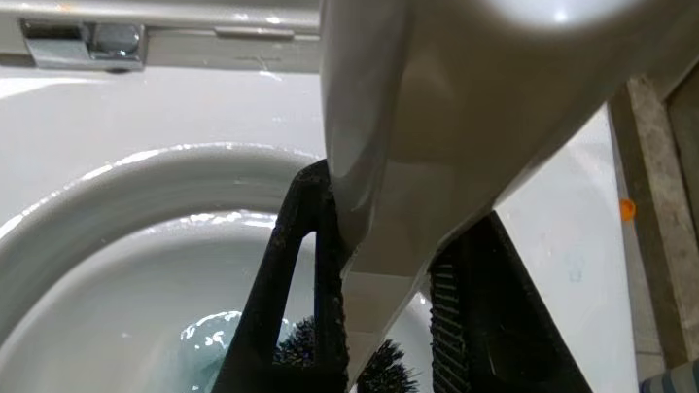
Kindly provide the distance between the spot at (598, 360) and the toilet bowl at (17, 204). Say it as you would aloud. Two hundred eighty-six millimetres
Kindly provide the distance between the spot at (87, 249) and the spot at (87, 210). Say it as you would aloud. Thirty millimetres
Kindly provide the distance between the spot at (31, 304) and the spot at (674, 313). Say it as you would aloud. Six hundred sixty-six millimetres
